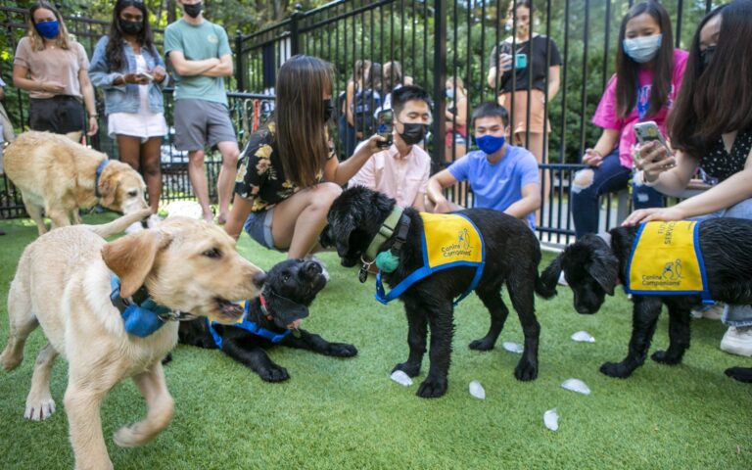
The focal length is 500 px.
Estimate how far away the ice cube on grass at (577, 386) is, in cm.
248.0
